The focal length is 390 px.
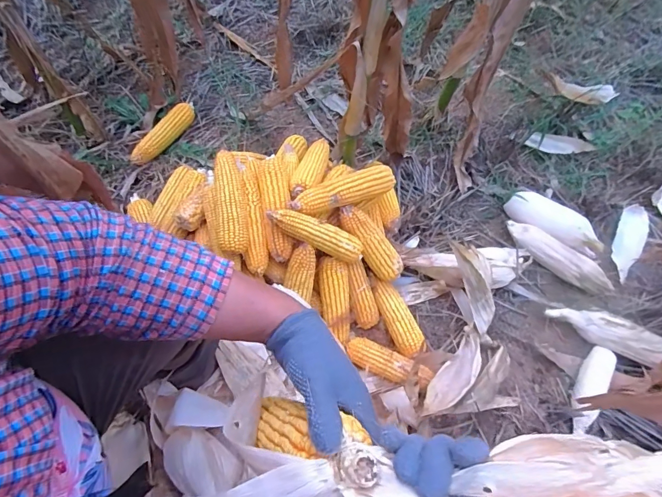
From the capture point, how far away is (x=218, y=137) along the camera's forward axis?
3.368ft

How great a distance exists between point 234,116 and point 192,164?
19.3 cm

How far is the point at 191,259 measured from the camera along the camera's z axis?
34.6 cm

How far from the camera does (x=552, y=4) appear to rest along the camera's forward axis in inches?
52.98

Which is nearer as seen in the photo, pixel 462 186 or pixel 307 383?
pixel 307 383

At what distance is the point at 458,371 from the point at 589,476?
595mm

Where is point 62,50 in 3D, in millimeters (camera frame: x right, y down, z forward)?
(-816, -603, 1126)

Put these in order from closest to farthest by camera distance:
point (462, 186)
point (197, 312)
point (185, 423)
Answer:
point (197, 312)
point (185, 423)
point (462, 186)

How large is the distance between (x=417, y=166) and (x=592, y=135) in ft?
1.807

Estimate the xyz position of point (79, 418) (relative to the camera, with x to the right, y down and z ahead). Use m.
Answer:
(-0.239, 0.160, 0.364)

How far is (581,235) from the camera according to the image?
93.6 centimetres

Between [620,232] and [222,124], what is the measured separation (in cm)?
108.1

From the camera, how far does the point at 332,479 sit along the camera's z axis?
0.910 ft

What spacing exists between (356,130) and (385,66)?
14.7cm

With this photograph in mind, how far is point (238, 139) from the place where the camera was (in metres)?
1.024

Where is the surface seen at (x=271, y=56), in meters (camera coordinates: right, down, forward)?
(-0.192, -0.616, 1.208)

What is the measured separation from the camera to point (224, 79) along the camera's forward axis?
116.0cm

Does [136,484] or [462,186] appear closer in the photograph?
[136,484]

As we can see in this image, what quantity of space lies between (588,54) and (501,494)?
153.8 centimetres

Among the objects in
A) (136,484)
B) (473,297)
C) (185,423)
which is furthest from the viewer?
(473,297)

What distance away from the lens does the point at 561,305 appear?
0.907 metres

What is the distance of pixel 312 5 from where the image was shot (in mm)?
1324

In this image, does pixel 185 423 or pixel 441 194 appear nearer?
pixel 185 423
